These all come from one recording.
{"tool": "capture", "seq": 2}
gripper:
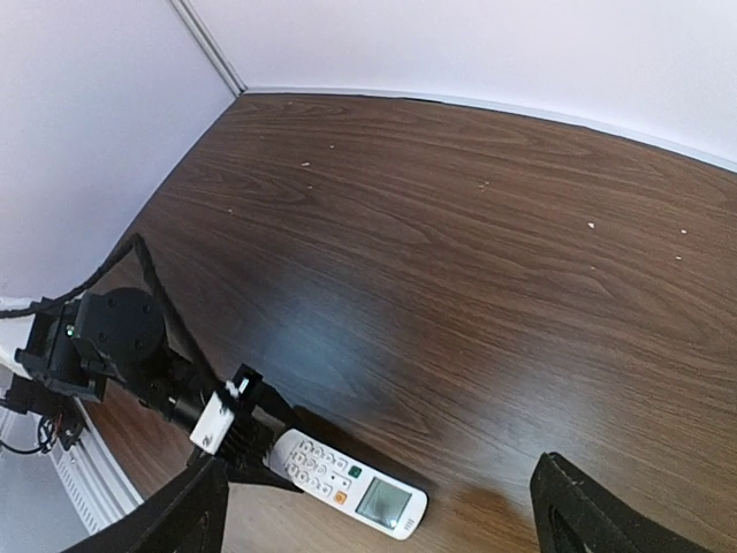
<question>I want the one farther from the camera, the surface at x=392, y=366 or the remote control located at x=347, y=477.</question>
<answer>the surface at x=392, y=366</answer>
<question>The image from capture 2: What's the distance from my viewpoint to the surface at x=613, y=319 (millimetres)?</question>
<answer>327 mm</answer>
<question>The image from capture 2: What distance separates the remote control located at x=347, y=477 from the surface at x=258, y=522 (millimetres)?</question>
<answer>127 mm</answer>
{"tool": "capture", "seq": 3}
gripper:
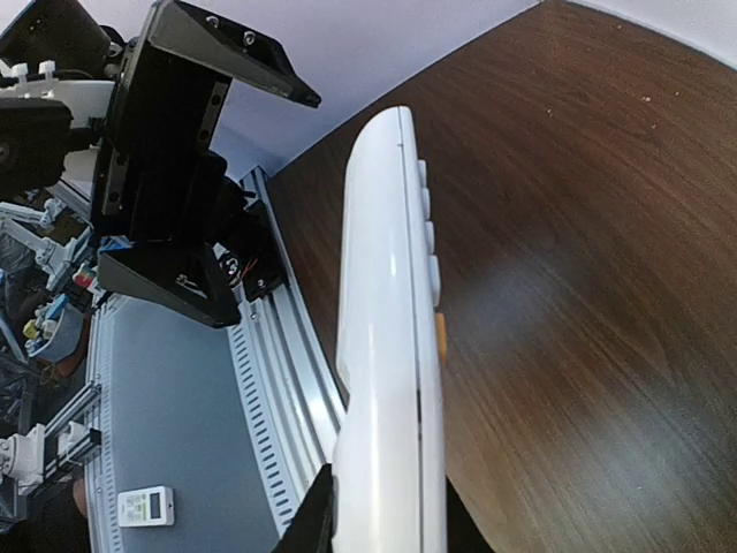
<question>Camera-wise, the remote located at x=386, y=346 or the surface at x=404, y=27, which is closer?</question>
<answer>the remote located at x=386, y=346</answer>
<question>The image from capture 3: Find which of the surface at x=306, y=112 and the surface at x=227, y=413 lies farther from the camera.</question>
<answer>the surface at x=306, y=112</answer>
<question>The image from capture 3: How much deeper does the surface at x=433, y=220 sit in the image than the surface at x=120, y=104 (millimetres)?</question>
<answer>323 mm</answer>
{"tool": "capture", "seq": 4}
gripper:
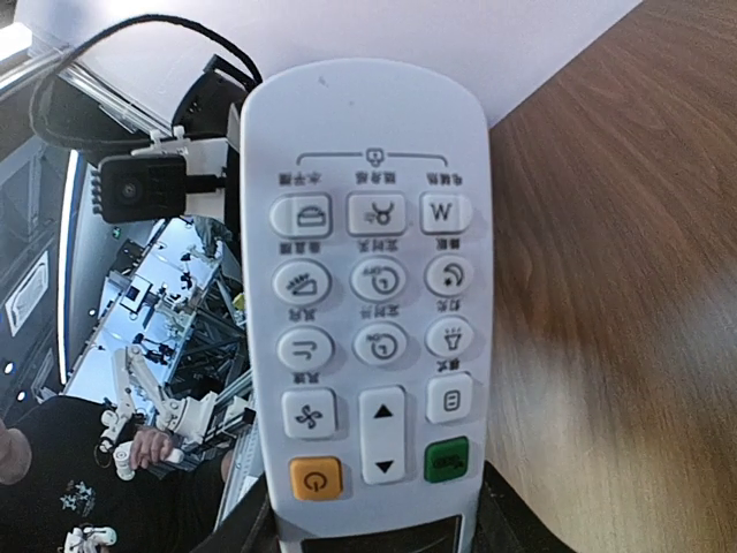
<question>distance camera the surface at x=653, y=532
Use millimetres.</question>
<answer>142 mm</answer>
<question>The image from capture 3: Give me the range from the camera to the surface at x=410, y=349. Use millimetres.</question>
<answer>65 mm</answer>
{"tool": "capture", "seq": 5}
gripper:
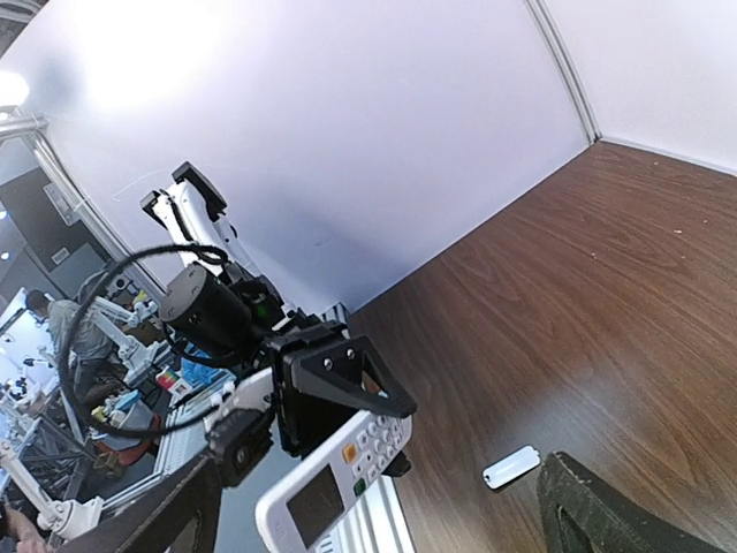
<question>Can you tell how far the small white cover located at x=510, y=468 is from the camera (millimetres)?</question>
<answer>365 mm</answer>
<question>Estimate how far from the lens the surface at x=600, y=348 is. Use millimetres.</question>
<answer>412 mm</answer>
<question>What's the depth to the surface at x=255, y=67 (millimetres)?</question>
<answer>629 mm</answer>
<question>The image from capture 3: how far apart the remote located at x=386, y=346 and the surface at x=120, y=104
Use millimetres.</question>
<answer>158 mm</answer>
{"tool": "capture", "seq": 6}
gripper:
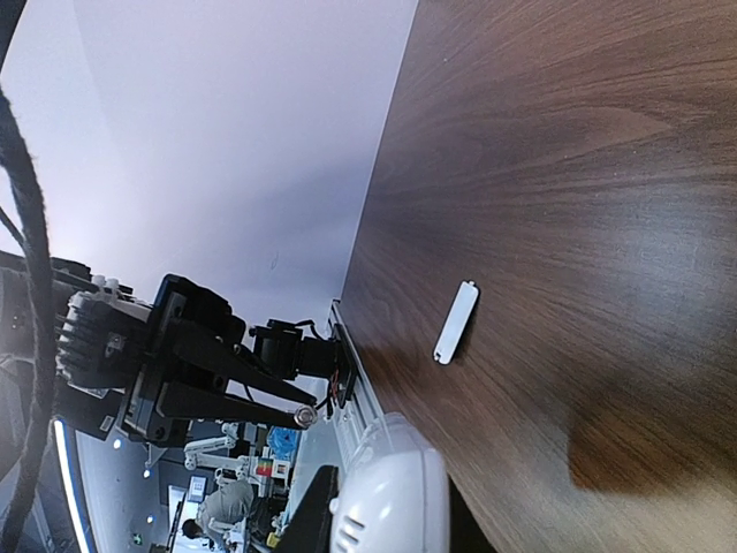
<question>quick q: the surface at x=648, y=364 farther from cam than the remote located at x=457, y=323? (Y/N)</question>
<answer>N</answer>
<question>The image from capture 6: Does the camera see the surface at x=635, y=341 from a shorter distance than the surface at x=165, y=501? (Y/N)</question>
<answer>Y</answer>
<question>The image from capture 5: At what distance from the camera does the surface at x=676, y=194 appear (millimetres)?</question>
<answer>501 mm</answer>
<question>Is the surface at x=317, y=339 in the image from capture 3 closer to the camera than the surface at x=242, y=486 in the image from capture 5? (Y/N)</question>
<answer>Y</answer>
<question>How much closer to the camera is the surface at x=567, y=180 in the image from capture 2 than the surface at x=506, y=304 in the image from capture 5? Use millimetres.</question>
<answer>148 mm</answer>
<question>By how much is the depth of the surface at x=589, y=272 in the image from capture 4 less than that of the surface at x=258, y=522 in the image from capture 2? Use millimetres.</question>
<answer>49 mm</answer>
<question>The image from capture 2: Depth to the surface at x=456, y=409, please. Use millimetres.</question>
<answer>338 mm</answer>
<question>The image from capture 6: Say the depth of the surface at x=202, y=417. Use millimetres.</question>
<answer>180 mm</answer>
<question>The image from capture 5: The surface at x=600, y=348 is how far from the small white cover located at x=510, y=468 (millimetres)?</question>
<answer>180 mm</answer>
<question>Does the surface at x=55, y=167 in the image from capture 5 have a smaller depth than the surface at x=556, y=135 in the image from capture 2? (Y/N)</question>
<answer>N</answer>
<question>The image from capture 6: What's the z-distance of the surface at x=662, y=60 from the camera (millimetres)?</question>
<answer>128 mm</answer>
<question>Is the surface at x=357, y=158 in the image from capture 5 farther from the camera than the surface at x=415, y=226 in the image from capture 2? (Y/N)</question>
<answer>Y</answer>
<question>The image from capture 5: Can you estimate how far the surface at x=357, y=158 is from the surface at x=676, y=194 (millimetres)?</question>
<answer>589 mm</answer>
